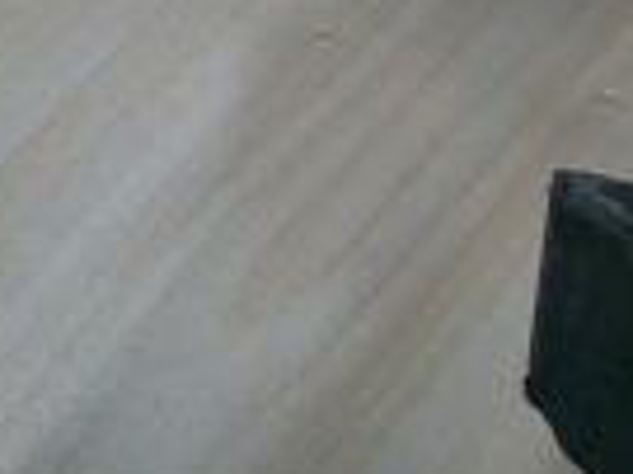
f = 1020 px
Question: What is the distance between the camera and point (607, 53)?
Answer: Around 168 mm

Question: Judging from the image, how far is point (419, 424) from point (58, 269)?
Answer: Around 53 mm

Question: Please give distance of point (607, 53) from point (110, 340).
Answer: Around 90 mm

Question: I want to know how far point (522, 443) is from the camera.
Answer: Around 137 mm

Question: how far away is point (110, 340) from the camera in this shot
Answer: Around 137 mm

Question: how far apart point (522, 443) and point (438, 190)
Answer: Around 38 mm

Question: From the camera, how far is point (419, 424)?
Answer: Around 137 mm

